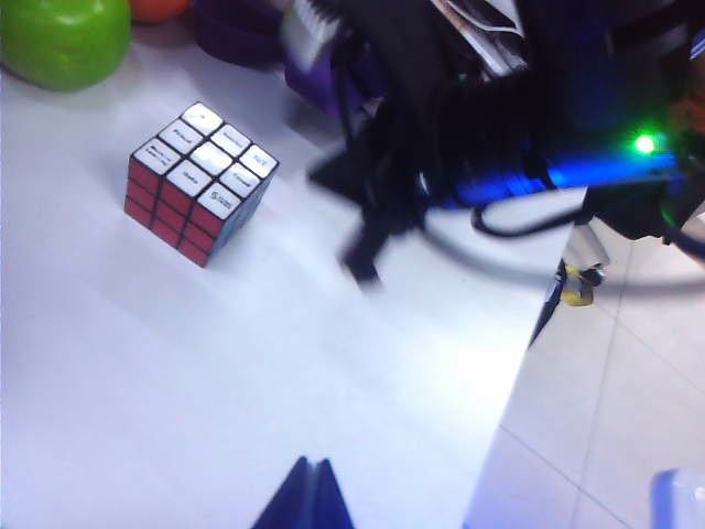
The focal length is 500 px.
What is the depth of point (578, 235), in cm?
163.4
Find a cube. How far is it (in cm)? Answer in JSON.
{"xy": [199, 179], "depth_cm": 26.2}
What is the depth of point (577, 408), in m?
1.342
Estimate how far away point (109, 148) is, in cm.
30.7
